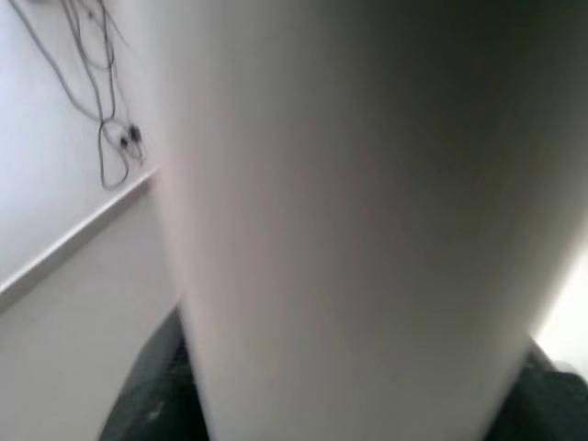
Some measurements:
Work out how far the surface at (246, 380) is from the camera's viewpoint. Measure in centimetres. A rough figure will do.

6 centimetres

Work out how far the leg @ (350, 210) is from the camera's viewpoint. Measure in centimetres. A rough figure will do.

5 centimetres

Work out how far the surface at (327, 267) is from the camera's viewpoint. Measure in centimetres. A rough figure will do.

6 centimetres

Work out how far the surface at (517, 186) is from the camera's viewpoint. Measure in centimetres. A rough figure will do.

6 centimetres

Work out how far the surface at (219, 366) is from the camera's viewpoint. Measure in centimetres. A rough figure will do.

7 centimetres

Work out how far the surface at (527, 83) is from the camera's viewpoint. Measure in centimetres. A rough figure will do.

5 centimetres

